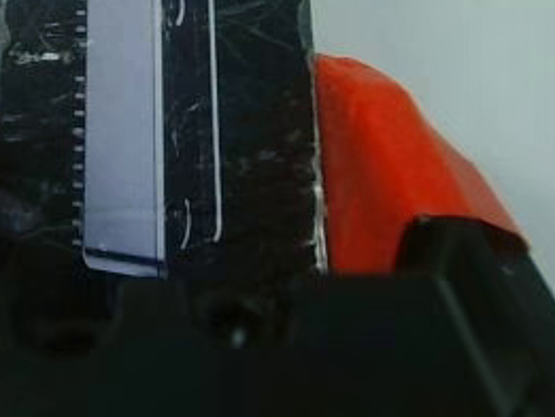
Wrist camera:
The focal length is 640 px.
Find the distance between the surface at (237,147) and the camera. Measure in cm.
11.0
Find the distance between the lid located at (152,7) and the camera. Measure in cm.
11.0
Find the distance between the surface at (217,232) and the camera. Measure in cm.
10.8
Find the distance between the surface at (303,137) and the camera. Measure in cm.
11.3
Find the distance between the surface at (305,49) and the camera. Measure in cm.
11.4
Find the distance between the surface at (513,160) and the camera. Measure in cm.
19.0
